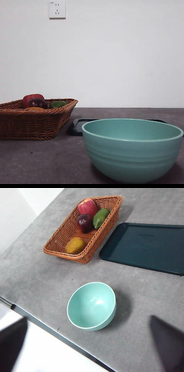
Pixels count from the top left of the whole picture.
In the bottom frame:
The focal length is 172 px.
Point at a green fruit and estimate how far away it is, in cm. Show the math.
Location: (101, 218)
Edge pixels: (93, 226), (106, 209)
Apparent size = √((106 − 93)² + (226 − 209)²) = 21 px
Actual size ≈ 7.1 cm
Depth = focal length × actual size ÷ apparent size = 172 × 7.1 ÷ 21 = 58.2 cm
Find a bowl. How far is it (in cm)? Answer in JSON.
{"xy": [92, 305], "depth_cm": 44.8}
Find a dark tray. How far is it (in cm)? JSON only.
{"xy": [154, 247], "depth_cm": 48.2}
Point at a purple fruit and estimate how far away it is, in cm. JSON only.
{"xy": [84, 222], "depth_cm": 59.9}
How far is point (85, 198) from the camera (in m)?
0.831
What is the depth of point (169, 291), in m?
0.396
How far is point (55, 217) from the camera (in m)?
0.835
